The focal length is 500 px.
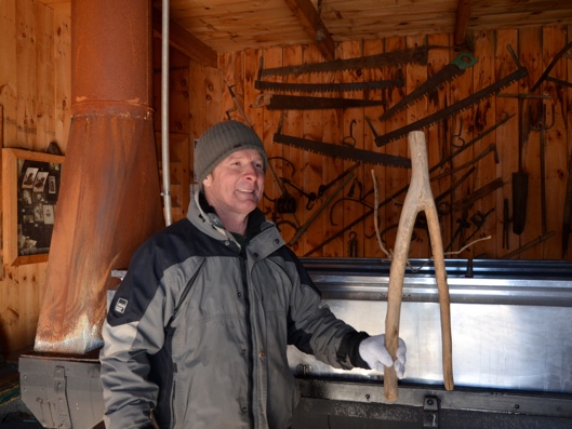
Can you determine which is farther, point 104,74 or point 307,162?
point 307,162

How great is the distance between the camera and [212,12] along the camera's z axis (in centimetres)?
401

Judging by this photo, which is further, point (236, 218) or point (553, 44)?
point (553, 44)

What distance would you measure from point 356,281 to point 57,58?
3122 mm

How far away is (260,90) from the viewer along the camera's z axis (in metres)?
4.91

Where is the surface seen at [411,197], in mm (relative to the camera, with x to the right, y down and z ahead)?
(368, -51, 1463)

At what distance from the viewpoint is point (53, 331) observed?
1964mm

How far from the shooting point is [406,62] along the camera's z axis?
14.7 ft

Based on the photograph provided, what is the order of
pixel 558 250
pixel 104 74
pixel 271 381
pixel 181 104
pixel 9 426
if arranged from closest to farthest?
pixel 271 381 → pixel 104 74 → pixel 9 426 → pixel 558 250 → pixel 181 104

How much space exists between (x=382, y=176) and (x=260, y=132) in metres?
1.27

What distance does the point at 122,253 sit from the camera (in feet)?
6.62

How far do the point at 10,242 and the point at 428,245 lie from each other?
3.29 metres

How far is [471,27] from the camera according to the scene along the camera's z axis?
14.0 ft

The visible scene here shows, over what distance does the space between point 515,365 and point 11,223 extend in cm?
310

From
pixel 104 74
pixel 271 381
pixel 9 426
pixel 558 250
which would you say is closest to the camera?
pixel 271 381

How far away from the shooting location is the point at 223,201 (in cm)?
173

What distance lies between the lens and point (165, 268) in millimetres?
1490

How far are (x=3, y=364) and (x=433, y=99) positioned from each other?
3.88 m

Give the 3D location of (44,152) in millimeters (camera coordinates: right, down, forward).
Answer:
(-1745, -446, 3648)

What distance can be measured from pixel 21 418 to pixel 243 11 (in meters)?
3.39

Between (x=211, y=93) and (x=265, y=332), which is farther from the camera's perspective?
(x=211, y=93)

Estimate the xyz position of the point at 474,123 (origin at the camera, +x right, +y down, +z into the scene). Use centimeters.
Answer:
(164, -79, 436)

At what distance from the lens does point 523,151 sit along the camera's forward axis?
14.0 ft
